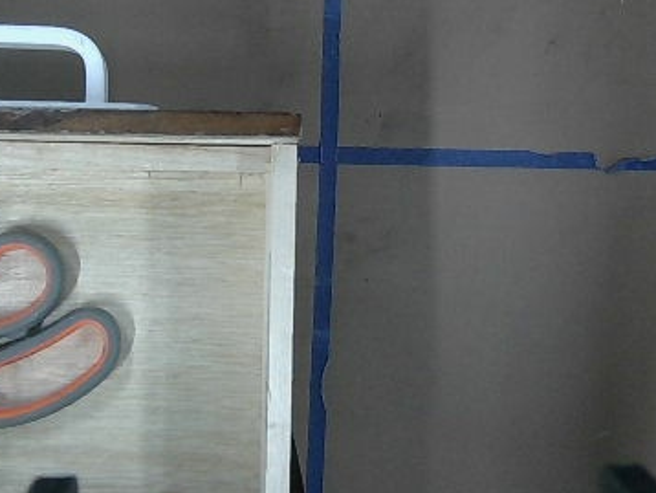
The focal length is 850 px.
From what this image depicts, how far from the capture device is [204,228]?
14.61 inches

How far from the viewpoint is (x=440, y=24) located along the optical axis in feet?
1.540

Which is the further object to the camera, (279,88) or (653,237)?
(653,237)

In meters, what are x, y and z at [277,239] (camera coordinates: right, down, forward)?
(-0.019, -0.003, 0.327)

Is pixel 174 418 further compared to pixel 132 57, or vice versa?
pixel 132 57

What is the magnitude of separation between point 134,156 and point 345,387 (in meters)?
0.225

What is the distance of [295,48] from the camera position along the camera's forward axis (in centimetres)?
46.4

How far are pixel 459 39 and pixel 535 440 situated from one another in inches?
9.49

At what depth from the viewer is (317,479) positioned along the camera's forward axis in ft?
1.690

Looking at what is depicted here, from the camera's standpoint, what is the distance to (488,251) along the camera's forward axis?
0.499m

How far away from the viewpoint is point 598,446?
0.530 meters

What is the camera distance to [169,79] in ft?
1.508

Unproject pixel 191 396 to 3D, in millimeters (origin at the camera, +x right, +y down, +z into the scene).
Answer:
(-60, 66, 377)

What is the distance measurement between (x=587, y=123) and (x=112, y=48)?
270mm

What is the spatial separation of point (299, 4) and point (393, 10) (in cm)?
5.2

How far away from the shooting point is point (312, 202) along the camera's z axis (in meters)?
0.482

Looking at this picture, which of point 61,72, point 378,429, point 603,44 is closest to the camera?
point 61,72

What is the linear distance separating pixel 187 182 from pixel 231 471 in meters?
0.129

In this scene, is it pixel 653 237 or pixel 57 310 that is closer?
pixel 57 310

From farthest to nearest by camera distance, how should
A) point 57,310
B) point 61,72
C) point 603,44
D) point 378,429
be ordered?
point 378,429 → point 603,44 → point 61,72 → point 57,310

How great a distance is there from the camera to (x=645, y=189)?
1.646 ft

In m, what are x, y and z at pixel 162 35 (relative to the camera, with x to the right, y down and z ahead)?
(-0.091, -0.115, 0.454)

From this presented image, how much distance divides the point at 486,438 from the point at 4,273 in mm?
300
